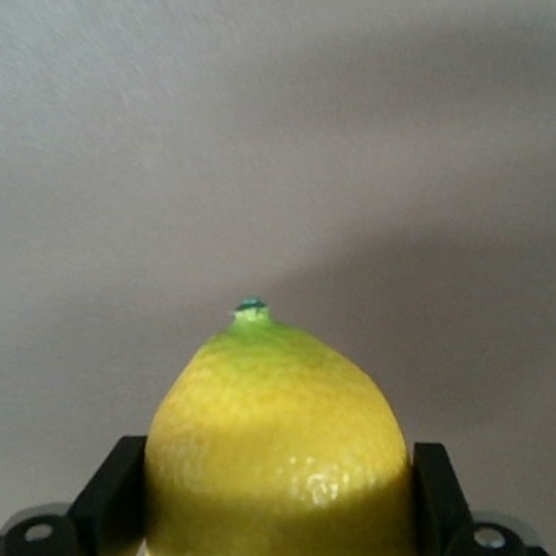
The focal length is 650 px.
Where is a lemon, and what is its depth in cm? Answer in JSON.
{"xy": [279, 479], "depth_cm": 12.1}
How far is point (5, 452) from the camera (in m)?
0.27
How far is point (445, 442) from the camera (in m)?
0.27
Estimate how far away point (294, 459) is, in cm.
12.3
